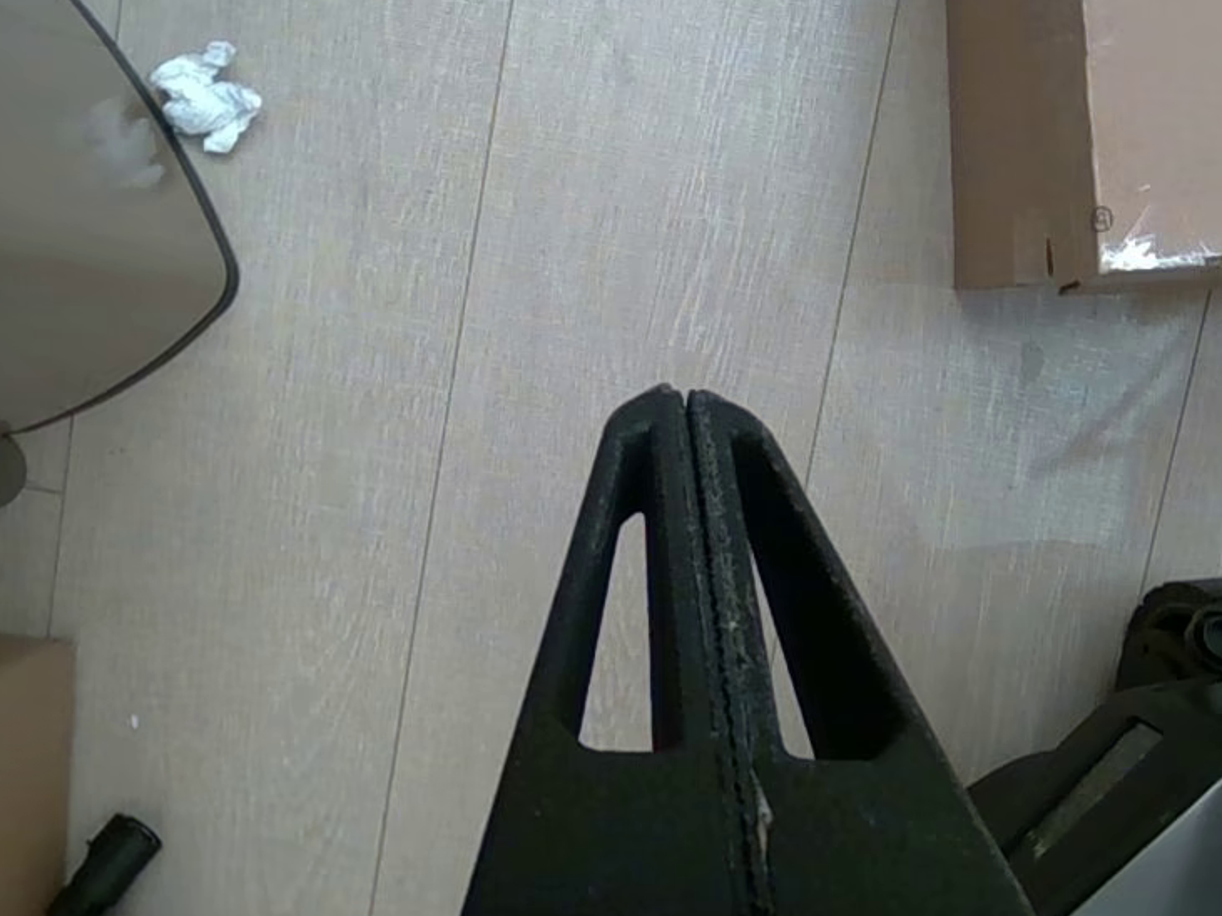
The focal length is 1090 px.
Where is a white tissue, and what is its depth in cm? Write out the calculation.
Pixel: (213, 106)
Endpoints: (185, 54), (232, 145)
Size in pixels = sqrt((232 - 185)^2 + (145 - 54)^2) = 102 px
Actual size: about 5.1 cm
Distance from the camera = focal length * actual size / size in pixels = 1090 * 5.1 / 102 = 54.5 cm
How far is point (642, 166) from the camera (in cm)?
56.1
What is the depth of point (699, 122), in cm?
55.5
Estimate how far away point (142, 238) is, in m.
0.485
